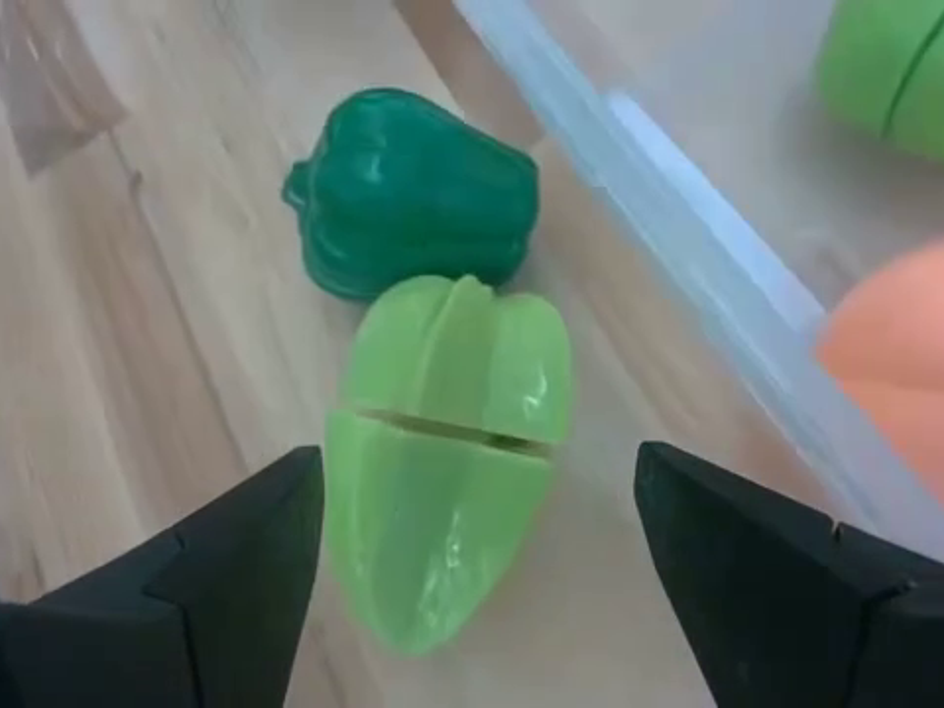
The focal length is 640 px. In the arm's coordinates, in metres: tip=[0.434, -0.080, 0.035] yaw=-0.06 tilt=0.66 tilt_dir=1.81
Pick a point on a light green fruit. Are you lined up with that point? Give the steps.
Light green fruit: at (455, 396)
Where the gripper would land if lowered vertically: (492, 470)
Gap right in the image ≈ -0.007 m
Gap up in the image ≈ 0.014 m
Image right, in the arm's axes = (cos(yaw), sin(yaw)) = (cos(-0.06), sin(-0.06)) = (0.998, -0.060)
Image up, in the arm's axes = (-sin(yaw), cos(yaw)) = (0.060, 0.998)
Move = gap right × image right + gap up × image up = -0.007 × (0.998, -0.060) + 0.014 × (0.060, 0.998) = (-0.006, 0.014) m
Goal = tip + move = (0.434, -0.080) + (-0.006, 0.014) = (0.428, -0.066) m
Distance to move = √((-0.006)² + 0.014²) = 0.015 m
Lined up (within 0.02 m)? 0.015 < 0.02, so yes
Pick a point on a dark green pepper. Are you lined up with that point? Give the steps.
Dark green pepper: at (412, 193)
Where the gripper would land if lowered vertically: (492, 470)
Gap right in the image ≈ -0.014 m
Gap up in the image ≈ 0.056 m
Image right, in the arm's axes = (cos(yaw), sin(yaw)) = (cos(-0.06), sin(-0.06)) = (0.998, -0.060)
Image up, in the arm's axes = (-sin(yaw), cos(yaw)) = (0.060, 0.998)
Move = gap right × image right + gap up × image up = -0.014 × (0.998, -0.060) + 0.056 × (0.060, 0.998) = (-0.011, 0.057) m
Goal = tip + move = (0.434, -0.080) + (-0.011, 0.057) = (0.423, -0.023) m
Distance to move = √((-0.011)² + 0.057²) = 0.058 m
Lined up (within 0.02 m)? 0.058 ≥ 0.02, so no
